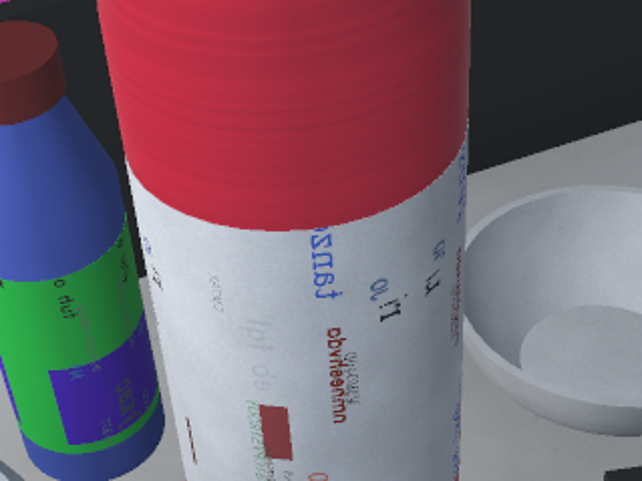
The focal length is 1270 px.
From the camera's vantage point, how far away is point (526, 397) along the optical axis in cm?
37.8

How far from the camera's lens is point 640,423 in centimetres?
37.0

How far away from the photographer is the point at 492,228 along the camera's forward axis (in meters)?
0.428

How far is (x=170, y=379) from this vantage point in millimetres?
314

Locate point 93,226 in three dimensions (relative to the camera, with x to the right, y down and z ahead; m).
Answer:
(-0.062, -0.004, 0.339)

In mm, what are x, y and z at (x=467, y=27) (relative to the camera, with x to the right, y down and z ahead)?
(29, -42, 256)

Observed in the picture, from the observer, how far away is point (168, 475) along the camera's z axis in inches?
15.68

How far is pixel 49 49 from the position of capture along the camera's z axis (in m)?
0.319

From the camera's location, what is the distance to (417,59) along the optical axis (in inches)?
9.42

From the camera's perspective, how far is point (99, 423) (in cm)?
38.1

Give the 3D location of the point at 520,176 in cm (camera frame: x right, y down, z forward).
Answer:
(7.7, -2.5, 50.5)

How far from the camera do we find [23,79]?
0.311m
